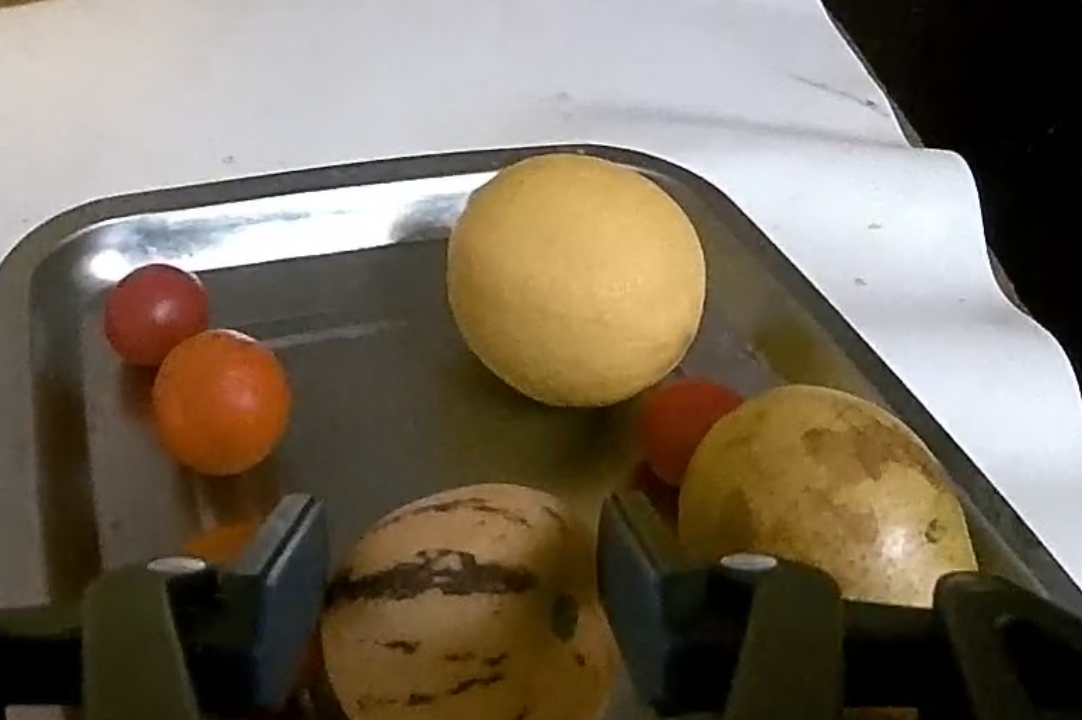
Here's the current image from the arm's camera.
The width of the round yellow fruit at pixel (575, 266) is 6 centimeters.
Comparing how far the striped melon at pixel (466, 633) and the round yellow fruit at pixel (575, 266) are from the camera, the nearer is the striped melon.
